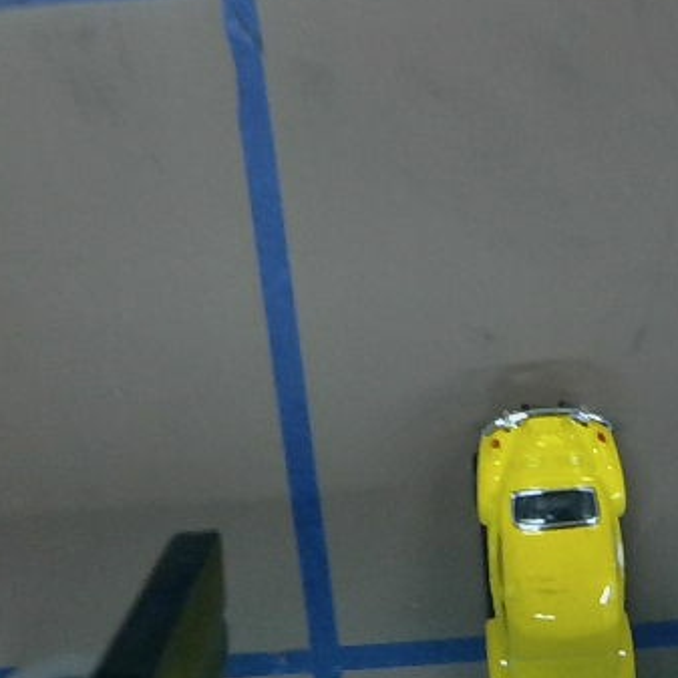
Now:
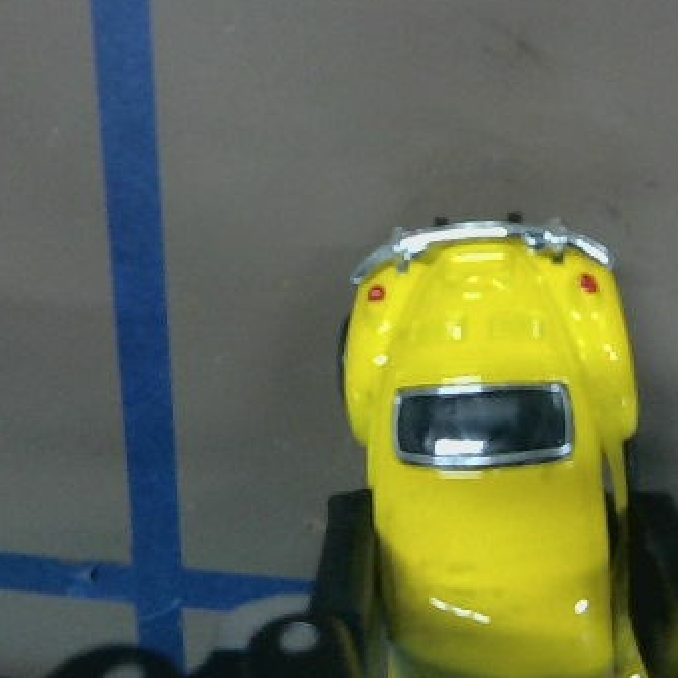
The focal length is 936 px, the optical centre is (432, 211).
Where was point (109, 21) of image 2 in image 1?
[279, 352]
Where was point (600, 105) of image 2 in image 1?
[532, 360]
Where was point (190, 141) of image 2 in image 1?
[325, 406]
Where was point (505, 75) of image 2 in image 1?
[482, 352]
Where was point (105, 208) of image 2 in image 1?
[282, 446]
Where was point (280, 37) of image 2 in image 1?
[367, 349]
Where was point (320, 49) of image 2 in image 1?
[388, 352]
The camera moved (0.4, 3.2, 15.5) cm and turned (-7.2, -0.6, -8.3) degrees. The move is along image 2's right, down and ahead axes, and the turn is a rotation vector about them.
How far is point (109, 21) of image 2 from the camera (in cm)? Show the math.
In image 1: (279, 352)
Lens distortion: small
Corrected for the turn = (279, 352) rotated by (7.2, 0.6, 8.3) degrees = (280, 211)
Shift in y = 211 - 21 = 190 px
Pixels from centre = 211 - 211 = 0 px
Depth = (focal length * move down - pixels from centre * move ahead) / shift = (936 * 3.2 - 0 * 15.5) / 190 = (2995.2 - 0) / 190 = 2995.2 / 190 = 15.8 cm
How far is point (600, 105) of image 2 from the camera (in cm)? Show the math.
In image 1: (532, 360)
Lens distortion: small
Corrected for the turn = (532, 360) rotated by (7.2, 0.6, 8.3) degrees = (527, 255)
Shift in y = 255 - 105 = 150 px
Pixels from centre = 255 - 211 = 44 px
Depth = (focal length * move down - pixels from centre * move ahead) / shift = (936 * 3.2 - 44 * 15.5) / 150 = (2995.2 - 682) / 150 = 2313.2 / 150 = 15.4 cm
